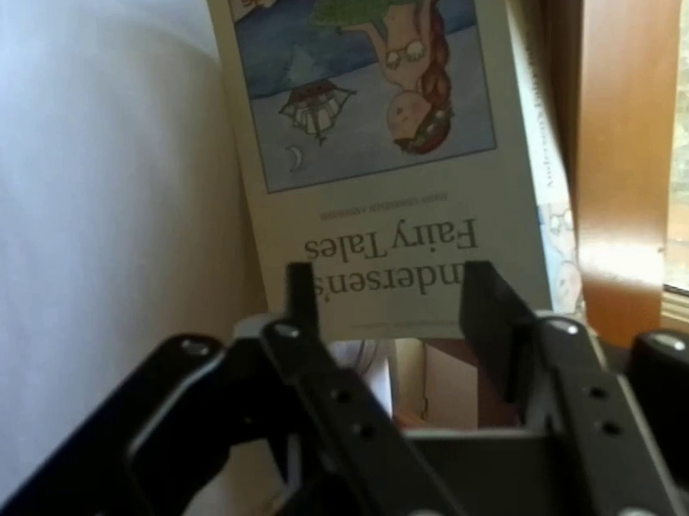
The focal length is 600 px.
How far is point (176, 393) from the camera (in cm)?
10.4
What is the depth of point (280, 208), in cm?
27.6
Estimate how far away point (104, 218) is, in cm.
25.2
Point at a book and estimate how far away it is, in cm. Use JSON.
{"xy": [377, 19], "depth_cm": 24.7}
